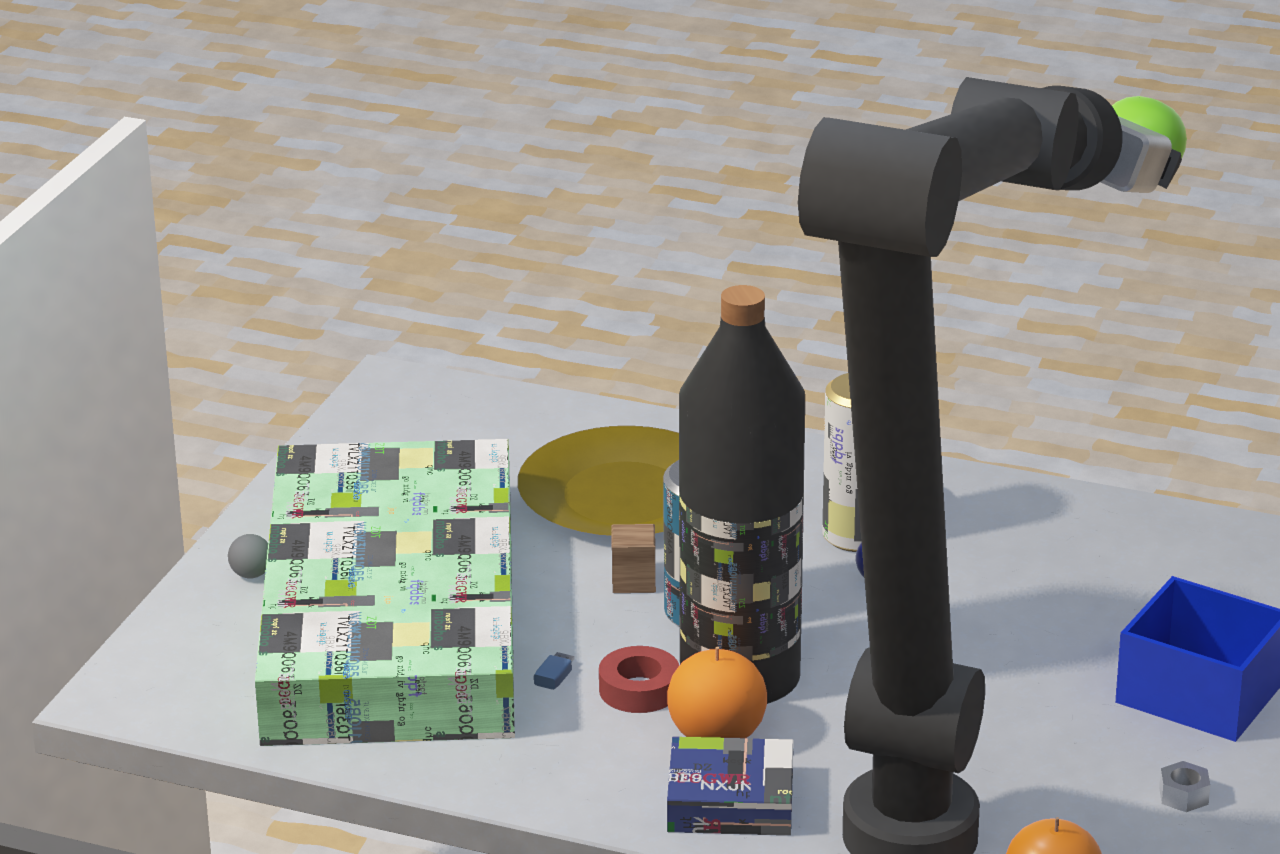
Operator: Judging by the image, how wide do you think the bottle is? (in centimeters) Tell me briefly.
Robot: The bottle: about 9 centimetres.
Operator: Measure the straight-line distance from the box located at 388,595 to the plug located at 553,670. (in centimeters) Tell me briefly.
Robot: Best guess: 13 centimetres.
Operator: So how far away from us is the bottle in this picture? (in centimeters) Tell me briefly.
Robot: 235 centimetres from the camera.
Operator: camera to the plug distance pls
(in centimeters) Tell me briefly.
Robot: 246 centimetres.
